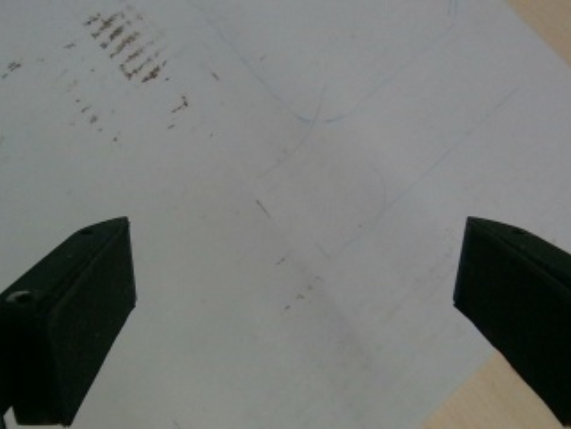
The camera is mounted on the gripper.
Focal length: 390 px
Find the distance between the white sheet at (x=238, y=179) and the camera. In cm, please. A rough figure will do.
About 28 centimetres.

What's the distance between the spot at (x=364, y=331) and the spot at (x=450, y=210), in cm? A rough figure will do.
About 11 centimetres.

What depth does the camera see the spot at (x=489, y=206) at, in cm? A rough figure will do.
About 30 centimetres.

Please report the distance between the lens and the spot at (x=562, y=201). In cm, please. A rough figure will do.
About 31 centimetres.

